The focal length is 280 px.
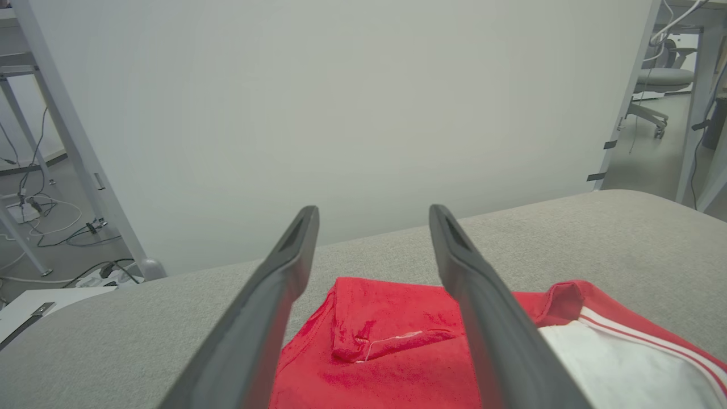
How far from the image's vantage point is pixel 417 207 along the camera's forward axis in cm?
68.3

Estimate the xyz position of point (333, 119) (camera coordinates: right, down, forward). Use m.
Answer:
(-0.056, -0.149, 0.549)

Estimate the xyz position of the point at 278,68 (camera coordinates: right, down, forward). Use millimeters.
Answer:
(-150, -225, 490)

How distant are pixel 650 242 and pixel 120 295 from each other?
751 millimetres

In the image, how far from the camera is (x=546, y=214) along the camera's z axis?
1.562 ft

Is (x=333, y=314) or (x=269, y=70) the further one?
(x=269, y=70)

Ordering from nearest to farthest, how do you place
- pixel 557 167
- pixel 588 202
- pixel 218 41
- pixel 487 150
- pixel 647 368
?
1. pixel 647 368
2. pixel 218 41
3. pixel 588 202
4. pixel 487 150
5. pixel 557 167

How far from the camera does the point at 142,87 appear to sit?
464mm

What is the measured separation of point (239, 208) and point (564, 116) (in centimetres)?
77.9

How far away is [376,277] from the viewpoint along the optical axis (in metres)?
0.346

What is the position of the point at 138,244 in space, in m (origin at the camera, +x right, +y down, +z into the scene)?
(-0.494, 0.110, 0.597)

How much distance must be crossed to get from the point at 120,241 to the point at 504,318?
5.005 feet

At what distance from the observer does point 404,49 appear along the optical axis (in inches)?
20.23

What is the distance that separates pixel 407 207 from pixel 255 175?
0.355 m

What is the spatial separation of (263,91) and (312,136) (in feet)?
0.394

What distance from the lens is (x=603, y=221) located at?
434mm

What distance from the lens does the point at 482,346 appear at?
63 mm

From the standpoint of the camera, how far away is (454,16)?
505mm

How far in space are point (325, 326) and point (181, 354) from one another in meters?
0.144

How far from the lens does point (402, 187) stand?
25.57 inches

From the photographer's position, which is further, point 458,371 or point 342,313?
point 342,313

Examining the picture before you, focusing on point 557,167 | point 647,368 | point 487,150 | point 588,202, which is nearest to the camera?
point 647,368

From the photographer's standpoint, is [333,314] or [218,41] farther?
[218,41]
